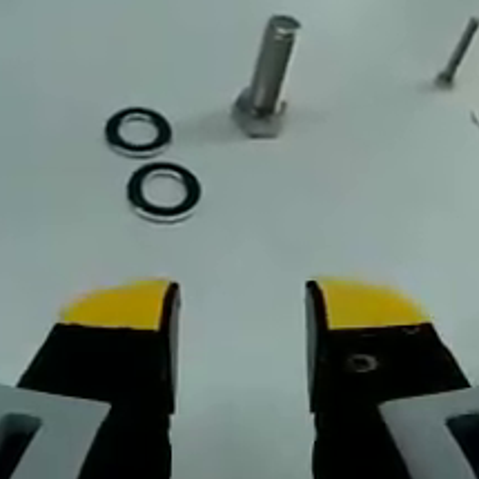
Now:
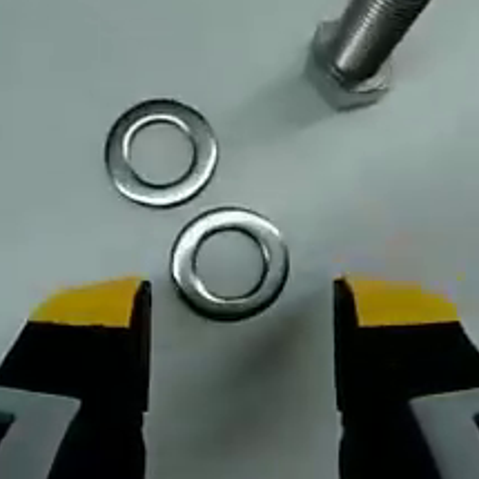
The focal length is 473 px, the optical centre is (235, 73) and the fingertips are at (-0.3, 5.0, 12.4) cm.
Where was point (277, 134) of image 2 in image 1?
[208, 140]
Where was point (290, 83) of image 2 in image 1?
[221, 118]
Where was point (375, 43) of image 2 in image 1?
[269, 83]
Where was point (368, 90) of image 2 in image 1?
[267, 121]
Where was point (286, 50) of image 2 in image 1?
[223, 104]
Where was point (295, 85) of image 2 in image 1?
[224, 119]
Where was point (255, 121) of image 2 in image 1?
[196, 131]
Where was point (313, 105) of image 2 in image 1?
[233, 131]
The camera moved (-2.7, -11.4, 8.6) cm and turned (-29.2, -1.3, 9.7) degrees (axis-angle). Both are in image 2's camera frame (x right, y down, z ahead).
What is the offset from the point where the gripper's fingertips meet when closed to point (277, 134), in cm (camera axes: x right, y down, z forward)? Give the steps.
In image 1: (208, 140)
Lens distortion: small
Without the rotation = (208, 140) rotated by (29.2, 1.3, -9.7) degrees = (208, -106)
Shift in y = -106 − 134 = -240 px
Pixels from centre = -106 − 73 = -179 px
Depth = (focal length × move down − pixels from centre × move ahead) ÷ shift = (473 × (-11.4) − (-179) × 8.6) ÷ (-240) = (-5392.2 − (-1539.4)) ÷ (-240) = -3852.8 ÷ (-240) = 16.1 cm
Right of the camera = (x − centre x) × depth ÷ focal length = (277 − 235) × 16.1 ÷ 473 = 1.4 cm
Down from the camera = (y − centre y) × depth ÷ focal length = (134 − 73) × 16.1 ÷ 473 = 2.1 cm
From the fingertips = (right, down, depth) − fingertips = (1.4, 2.1, 16.1) − (-0.3, 5.0, 12.4) = (1.7, -2.9, 3.7) cm
If I closed now, would that point be between the fingertips? no
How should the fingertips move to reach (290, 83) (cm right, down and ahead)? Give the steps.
In image 1: (221, 118)
Lens distortion: small
Without the rotation = (221, 118) rotated by (29.2, 1.3, -9.7) degrees = (218, -133)
Shift in y = -133 − 83 = -216 px
Pixels from centre = -133 − 73 = -206 px
Depth = (focal length × move down − pixels from centre × move ahead) ÷ shift = (473 × (-11.4) − (-206) × 8.6) ÷ (-216) = (-5392.2 − (-1771.6)) ÷ (-216) = -3620.6 ÷ (-216) = 16.8 cm
Right of the camera = (x − centre x) × depth ÷ focal length = (290 − 235) × 16.8 ÷ 473 = 2.0 cm
Down from the camera = (y − centre y) × depth ÷ focal length = (83 − 73) × 16.8 ÷ 473 = 0.4 cm
From the fingertips = (right, down, depth) − fingertips = (2.0, 0.4, 16.8) − (-0.3, 5.0, 12.4) = (2.3, -4.6, 4.4) cm
If I closed now, would that point be between the fingertips? no
